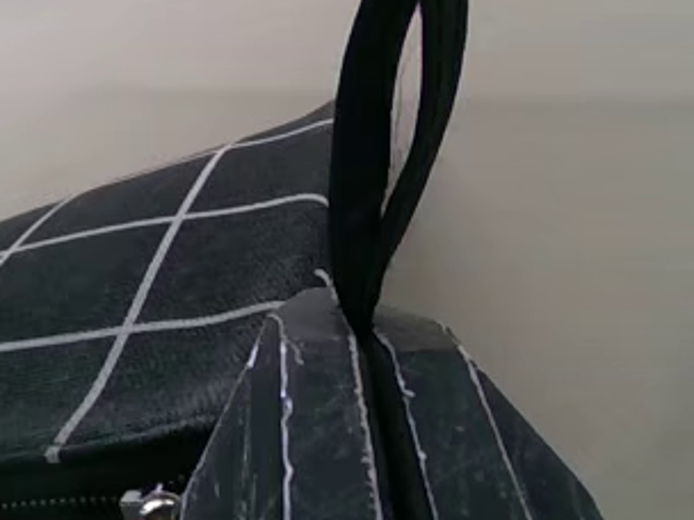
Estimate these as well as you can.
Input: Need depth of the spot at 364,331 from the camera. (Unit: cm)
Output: 8.5 cm
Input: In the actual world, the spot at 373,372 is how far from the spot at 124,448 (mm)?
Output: 57 mm
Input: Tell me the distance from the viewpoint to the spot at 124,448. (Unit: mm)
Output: 122 mm
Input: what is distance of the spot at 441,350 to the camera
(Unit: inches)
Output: 3.1 in
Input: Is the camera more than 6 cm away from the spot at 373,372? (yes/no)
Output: yes
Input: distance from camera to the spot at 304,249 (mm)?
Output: 139 mm
